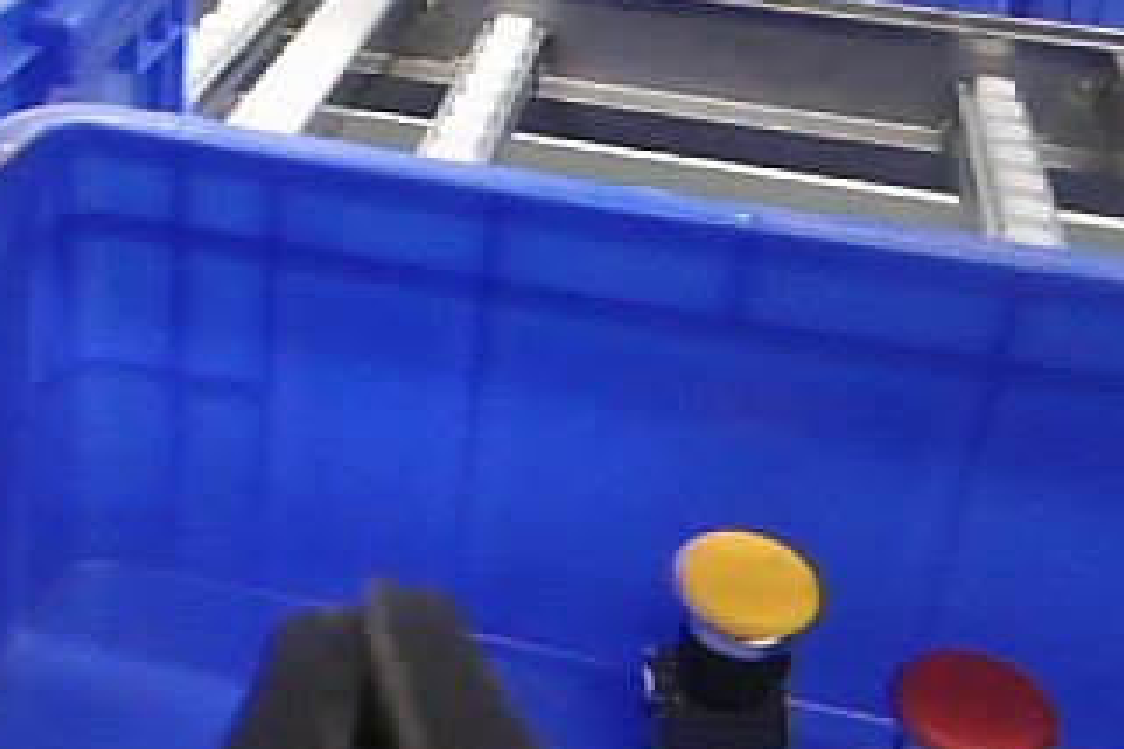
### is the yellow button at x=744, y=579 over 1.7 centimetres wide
Yes

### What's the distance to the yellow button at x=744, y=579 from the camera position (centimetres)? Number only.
42.8

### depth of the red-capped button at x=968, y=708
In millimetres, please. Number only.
393

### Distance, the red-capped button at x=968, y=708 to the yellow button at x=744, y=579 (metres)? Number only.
0.060

